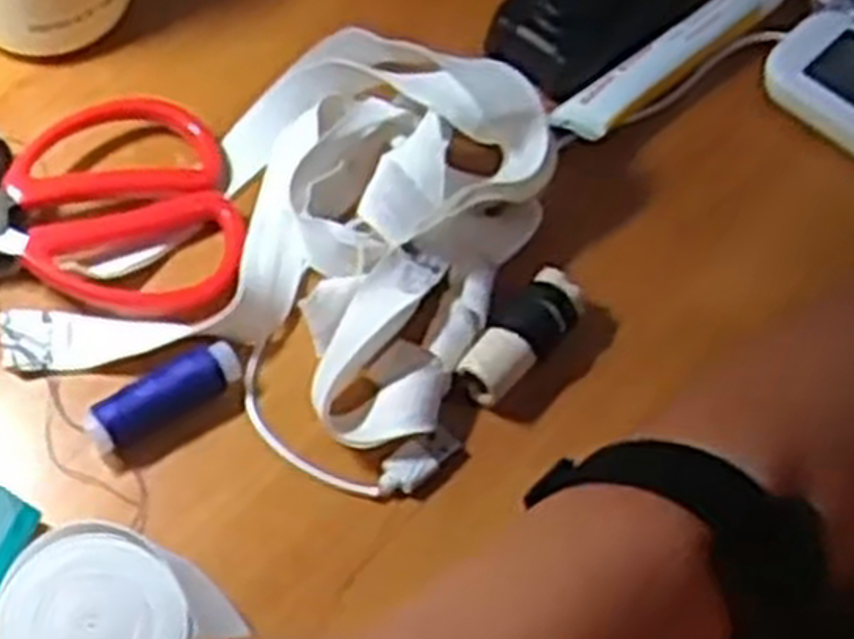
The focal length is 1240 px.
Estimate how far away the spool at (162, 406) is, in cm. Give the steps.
Endpoints: (91, 439), (237, 352)
True span ≈ 6.1 cm
Span in pixels = √((237 - 91)² + (439 - 352)²) = 170 px
Depth = focal length · true span / span in pixels = 1240 · 6.1 / 170 = 44.5 cm
